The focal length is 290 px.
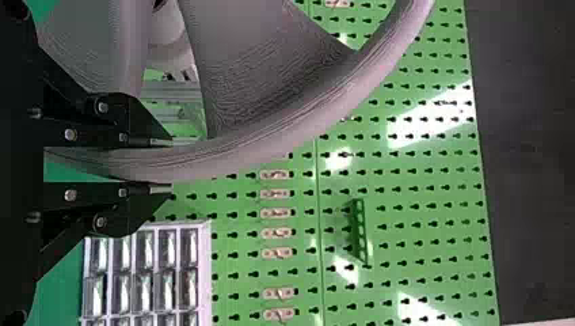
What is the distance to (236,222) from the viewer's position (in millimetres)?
739

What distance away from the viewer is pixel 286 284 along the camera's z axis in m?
0.73

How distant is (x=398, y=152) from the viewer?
32.41 inches

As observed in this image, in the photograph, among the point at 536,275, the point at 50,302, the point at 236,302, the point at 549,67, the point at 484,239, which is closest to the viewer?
the point at 50,302

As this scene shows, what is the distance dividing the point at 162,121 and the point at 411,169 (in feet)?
2.14

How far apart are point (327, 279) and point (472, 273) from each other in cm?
41.4

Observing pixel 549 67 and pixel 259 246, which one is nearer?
pixel 259 246

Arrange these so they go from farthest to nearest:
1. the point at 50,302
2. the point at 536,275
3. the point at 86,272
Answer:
1. the point at 536,275
2. the point at 86,272
3. the point at 50,302

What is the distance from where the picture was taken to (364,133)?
2.674 feet

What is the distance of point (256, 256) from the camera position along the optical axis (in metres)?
0.74

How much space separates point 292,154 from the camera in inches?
30.84

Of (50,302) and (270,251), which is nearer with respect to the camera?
(50,302)

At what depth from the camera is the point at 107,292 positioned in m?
0.54

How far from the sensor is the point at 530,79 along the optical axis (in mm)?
1002

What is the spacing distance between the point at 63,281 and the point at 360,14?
950mm

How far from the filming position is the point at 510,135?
38.02 inches

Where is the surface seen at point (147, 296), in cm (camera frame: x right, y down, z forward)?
(-26.8, 24.6, 54.7)

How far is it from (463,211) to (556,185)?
0.43 meters

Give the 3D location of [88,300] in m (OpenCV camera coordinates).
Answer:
(-0.367, 0.247, 0.530)

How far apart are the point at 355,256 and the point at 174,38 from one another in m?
0.68

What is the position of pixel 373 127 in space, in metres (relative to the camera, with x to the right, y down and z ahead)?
(0.237, -0.109, 0.822)

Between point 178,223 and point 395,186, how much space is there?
564 millimetres

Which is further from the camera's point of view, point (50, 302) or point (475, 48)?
point (475, 48)
